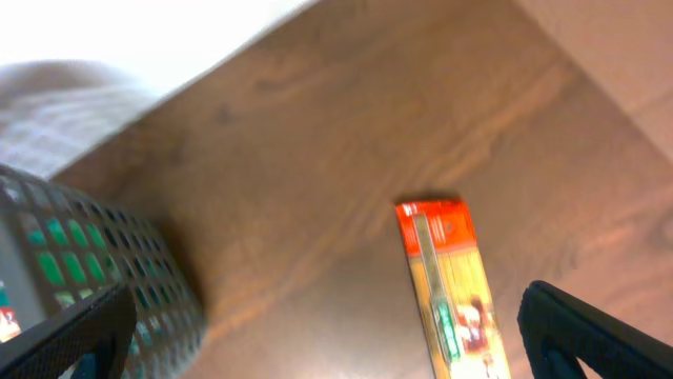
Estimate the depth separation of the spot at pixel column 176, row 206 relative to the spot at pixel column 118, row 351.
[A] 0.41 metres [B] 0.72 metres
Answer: [A] 0.41 metres
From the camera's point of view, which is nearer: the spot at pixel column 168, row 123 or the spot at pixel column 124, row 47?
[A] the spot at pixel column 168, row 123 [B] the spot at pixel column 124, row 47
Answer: [B] the spot at pixel column 124, row 47
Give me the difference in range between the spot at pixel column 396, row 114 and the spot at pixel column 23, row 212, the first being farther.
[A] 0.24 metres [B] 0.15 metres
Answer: [A] 0.24 metres
